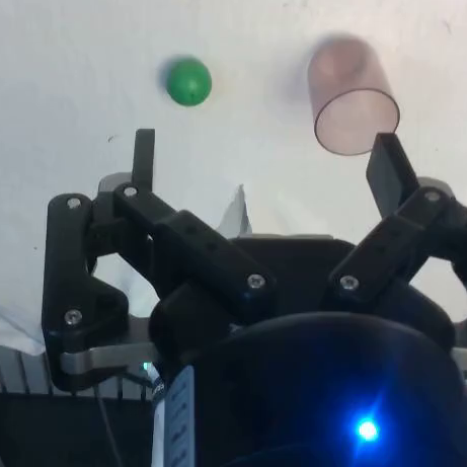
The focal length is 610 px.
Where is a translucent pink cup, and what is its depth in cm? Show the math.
Position in the image: (352, 98)
Edge pixels: (312, 110), (386, 79)
Apparent span = sqrt((386 - 312)^2 + (110 - 79)^2) = 80 px
Physical span: about 6.5 cm
Depth = focal length * physical span / apparent span = 610 * 6.5 / 80 = 49.6 cm
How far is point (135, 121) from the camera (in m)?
0.641
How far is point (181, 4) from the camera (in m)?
0.546
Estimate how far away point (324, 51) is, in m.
0.568
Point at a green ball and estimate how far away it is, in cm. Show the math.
Position in the image: (187, 81)
Edge pixels: (172, 66), (204, 98)
Apparent span = sqrt((204 - 172)^2 + (98 - 66)^2) = 45 px
Physical span: about 4.2 cm
Depth = focal length * physical span / apparent span = 610 * 4.2 / 45 = 56.9 cm
